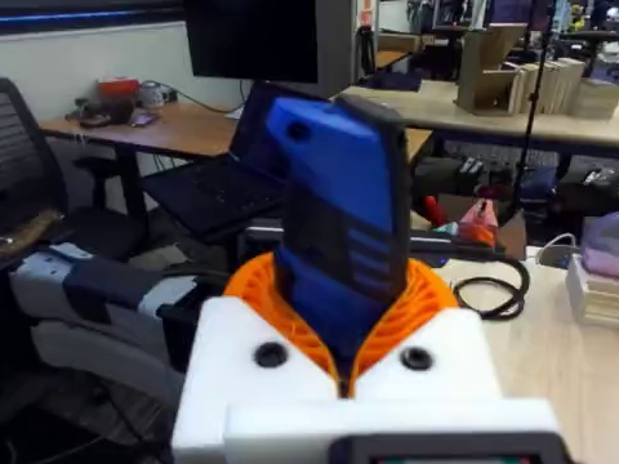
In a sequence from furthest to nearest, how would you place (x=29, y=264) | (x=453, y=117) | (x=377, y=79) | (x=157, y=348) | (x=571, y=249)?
1. (x=377, y=79)
2. (x=453, y=117)
3. (x=571, y=249)
4. (x=29, y=264)
5. (x=157, y=348)

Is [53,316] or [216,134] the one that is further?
[216,134]

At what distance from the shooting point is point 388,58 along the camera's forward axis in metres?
3.47

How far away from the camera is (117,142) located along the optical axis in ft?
5.59

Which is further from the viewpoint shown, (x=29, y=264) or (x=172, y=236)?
(x=172, y=236)

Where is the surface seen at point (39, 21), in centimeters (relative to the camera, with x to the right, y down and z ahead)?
(-103.1, -80.9, 184.4)

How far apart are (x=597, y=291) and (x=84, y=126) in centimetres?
179.5

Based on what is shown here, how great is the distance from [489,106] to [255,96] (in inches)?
51.88

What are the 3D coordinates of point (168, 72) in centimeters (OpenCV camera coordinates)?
(-70.3, -79.8, 238.4)

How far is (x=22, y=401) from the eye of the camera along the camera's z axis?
5.292ft

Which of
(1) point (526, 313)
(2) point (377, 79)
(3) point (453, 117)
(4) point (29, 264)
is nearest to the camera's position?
(4) point (29, 264)

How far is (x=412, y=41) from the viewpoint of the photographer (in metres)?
3.67

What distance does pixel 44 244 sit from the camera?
473 millimetres

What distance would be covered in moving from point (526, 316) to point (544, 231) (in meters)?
1.77

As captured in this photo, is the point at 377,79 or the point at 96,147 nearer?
the point at 96,147

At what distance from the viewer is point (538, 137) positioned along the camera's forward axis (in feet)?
6.06

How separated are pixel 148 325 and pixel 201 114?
5.780 feet

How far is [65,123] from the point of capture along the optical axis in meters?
1.89

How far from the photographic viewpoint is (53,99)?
197.1cm

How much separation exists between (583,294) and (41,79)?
203.9 cm

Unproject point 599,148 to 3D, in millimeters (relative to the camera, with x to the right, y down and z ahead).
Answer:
(1134, -326, 1785)

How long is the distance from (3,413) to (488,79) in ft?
7.15

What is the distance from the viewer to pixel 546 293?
742 millimetres
